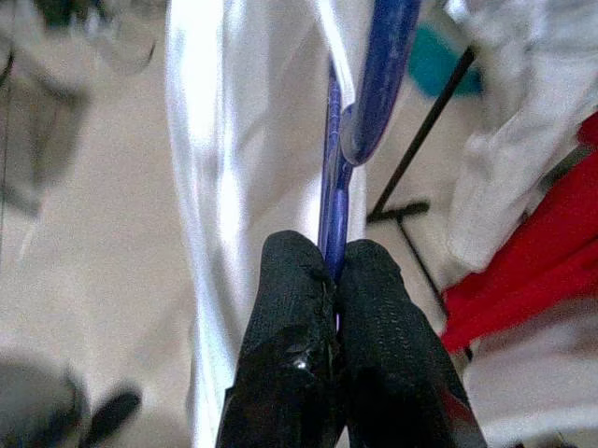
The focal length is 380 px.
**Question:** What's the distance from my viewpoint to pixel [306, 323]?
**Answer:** approx. 6.2 cm

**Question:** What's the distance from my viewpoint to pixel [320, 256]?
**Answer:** approx. 8.1 cm

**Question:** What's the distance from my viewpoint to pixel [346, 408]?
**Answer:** approx. 6.2 cm

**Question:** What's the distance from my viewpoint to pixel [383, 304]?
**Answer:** approx. 6.9 cm

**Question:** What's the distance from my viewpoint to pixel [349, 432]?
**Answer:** approx. 6.2 cm

